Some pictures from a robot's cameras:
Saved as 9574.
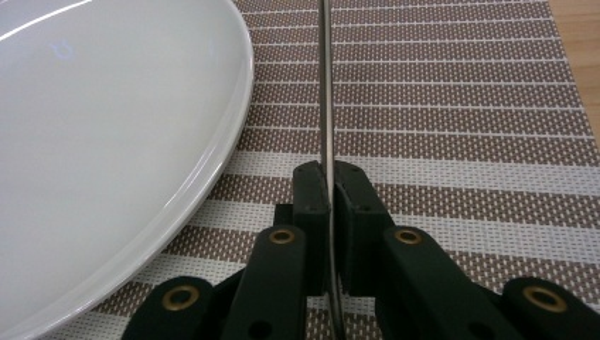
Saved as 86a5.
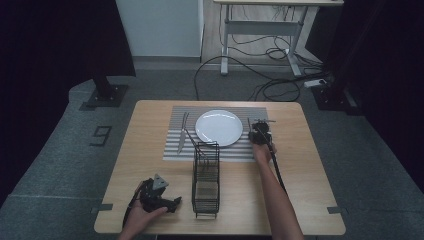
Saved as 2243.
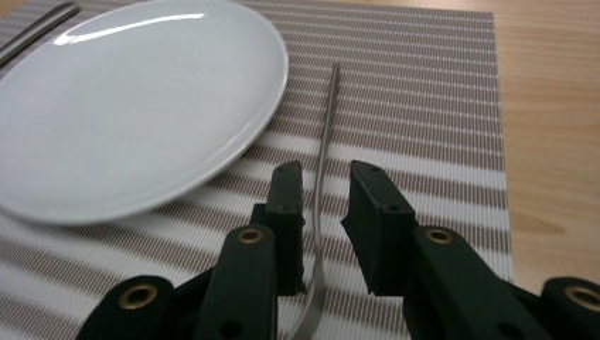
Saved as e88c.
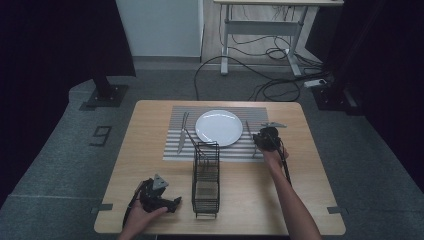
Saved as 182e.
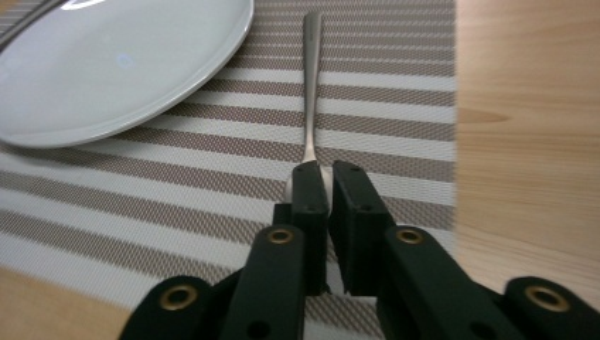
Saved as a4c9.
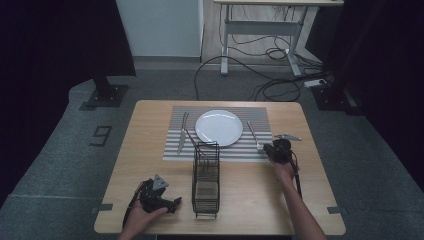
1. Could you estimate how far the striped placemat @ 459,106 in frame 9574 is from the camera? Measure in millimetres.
That's 124 millimeters.
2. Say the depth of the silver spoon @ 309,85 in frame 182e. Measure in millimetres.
It's roughly 176 millimeters from the lens.
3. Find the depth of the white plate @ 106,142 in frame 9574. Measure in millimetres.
It's about 139 millimeters away.
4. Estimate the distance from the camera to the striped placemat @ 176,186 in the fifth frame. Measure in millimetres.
It's 159 millimeters away.
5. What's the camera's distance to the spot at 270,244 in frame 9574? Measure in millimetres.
Roughly 68 millimeters from the viewpoint.
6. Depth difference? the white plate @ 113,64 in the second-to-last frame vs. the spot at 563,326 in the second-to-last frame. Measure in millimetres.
About 177 millimeters.
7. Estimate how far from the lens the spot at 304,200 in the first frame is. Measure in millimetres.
The camera is 81 millimeters from the spot at 304,200 in the first frame.
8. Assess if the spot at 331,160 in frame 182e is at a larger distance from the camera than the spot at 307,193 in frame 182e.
yes
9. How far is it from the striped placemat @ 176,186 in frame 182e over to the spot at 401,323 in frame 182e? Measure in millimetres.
Just about 129 millimeters.
